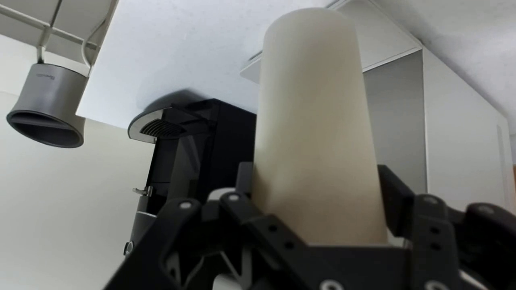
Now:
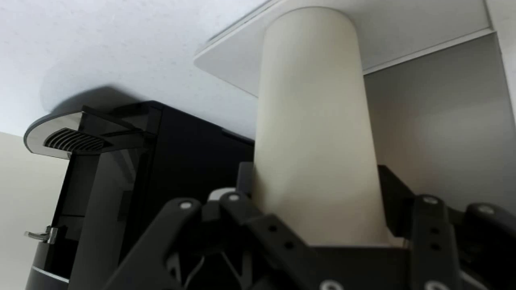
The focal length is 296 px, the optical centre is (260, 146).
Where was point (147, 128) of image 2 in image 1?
[210, 118]
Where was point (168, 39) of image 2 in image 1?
[224, 59]
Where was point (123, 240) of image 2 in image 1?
[196, 191]
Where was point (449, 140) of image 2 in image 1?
[392, 118]
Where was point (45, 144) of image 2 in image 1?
[141, 131]
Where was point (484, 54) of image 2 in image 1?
[415, 63]
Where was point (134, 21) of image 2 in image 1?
[205, 50]
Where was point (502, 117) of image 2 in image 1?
[418, 102]
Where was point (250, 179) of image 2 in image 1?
on the gripper
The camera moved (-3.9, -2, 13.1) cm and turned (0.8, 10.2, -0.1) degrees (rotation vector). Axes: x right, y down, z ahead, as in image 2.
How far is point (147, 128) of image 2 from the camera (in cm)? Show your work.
In image 1: (210, 118)
Lens distortion: small
Without the rotation = (210, 118) rotated by (-0.8, -10.2, 0.1) degrees = (154, 121)
Disparity in x = 154 − 147 = 7 px, too small to triangulate
Estimated depth ≈ 35.0 cm
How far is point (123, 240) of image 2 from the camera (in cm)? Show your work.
In image 1: (196, 191)
Lens distortion: small
Without the rotation = (196, 191) rotated by (-0.8, -10.2, 0.1) degrees = (138, 198)
Disparity in y = 198 − 240 = -42 px
Pixels from centre = 198 − 146 = 52 px
Depth = (focal length × move down − pixels from centre × move ahead) / disparity = (296 × (-2) − 52 × 13.1) / (-42) = (-592 − 681.2) / (-42) = -1273.2 / (-42) = 30.3 cm
